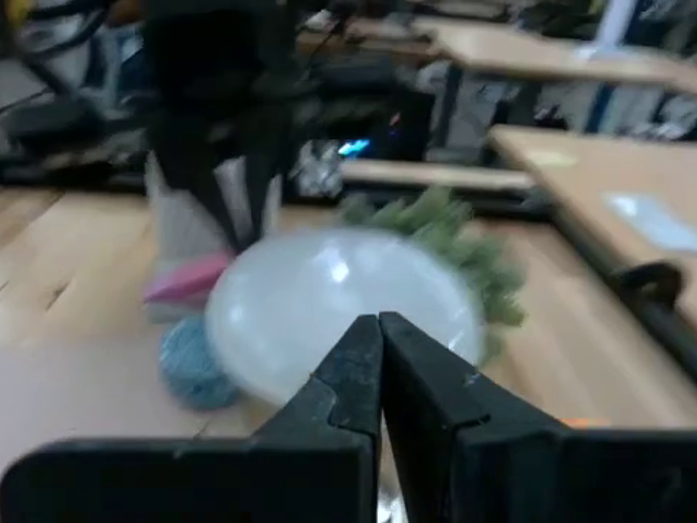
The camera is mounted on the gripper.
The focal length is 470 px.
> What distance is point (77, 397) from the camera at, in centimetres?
31.1
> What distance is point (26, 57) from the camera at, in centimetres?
48.7
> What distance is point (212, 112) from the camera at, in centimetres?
22.1
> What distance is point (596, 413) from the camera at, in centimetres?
35.4
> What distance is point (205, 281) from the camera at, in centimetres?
35.3
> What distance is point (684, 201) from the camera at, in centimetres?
77.1
